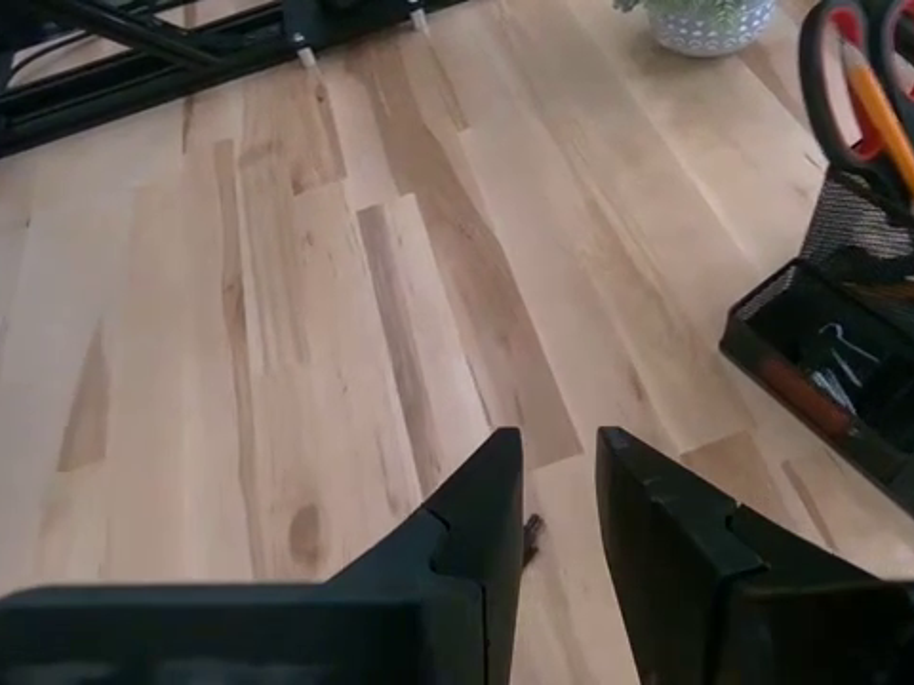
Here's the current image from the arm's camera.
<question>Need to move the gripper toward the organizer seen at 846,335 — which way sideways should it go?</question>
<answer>right</answer>
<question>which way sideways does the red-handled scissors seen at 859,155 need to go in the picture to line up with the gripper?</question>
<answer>left</answer>
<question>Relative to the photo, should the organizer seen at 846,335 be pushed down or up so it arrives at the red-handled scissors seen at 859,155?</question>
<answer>up</answer>
